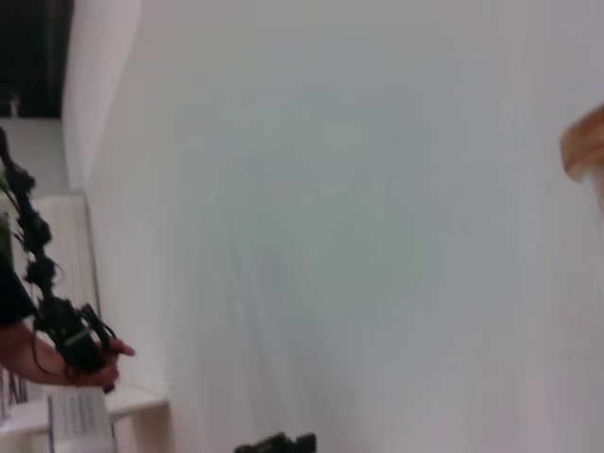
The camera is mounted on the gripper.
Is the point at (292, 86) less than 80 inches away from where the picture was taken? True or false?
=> true
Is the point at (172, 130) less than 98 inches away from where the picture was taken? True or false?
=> true
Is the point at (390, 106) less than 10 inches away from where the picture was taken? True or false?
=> false
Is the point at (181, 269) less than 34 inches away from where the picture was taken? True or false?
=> false
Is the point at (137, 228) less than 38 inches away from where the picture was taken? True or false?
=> false
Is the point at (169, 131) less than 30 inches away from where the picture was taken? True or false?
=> false
